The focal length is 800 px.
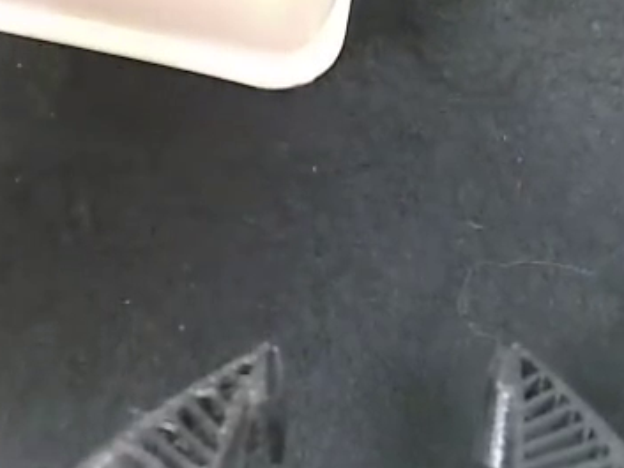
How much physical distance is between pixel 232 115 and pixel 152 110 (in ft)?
0.06

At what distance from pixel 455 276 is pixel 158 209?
0.07m

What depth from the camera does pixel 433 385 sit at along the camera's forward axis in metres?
0.18

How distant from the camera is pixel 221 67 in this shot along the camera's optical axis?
0.19 meters

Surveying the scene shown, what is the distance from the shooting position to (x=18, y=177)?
0.18 meters

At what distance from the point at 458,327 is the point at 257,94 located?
2.90 inches

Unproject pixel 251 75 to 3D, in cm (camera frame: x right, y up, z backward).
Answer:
(-1.4, 3.8, -19.5)

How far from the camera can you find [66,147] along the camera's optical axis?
18.7 cm

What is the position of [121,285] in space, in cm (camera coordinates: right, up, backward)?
(-4.2, -1.1, -17.7)

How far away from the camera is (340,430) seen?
171mm

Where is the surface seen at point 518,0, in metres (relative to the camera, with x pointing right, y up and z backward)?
(0.054, 0.061, -0.211)

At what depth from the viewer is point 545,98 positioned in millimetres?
202

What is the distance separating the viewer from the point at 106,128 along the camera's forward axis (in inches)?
7.45

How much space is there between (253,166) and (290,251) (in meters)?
0.02

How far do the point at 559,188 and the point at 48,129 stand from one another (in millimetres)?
122

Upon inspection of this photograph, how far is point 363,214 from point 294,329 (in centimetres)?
3.2

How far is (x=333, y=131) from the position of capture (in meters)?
0.19

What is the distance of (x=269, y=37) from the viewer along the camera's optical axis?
0.608ft
